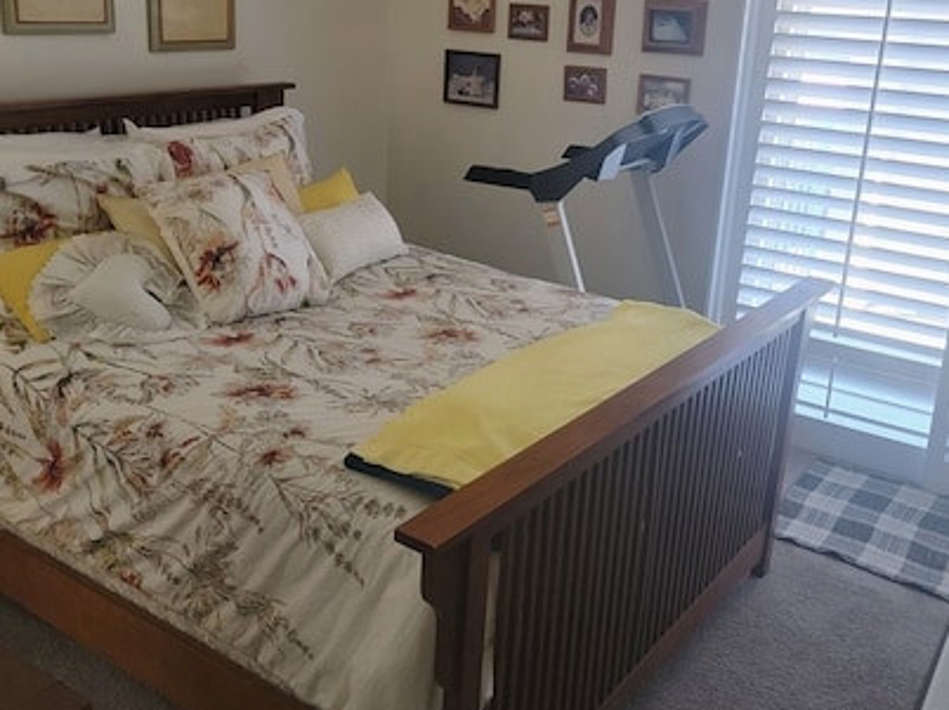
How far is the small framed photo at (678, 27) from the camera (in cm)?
340.4
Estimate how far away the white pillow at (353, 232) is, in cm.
306.2
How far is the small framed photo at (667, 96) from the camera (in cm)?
348.2
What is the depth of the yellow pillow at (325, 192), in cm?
327.1
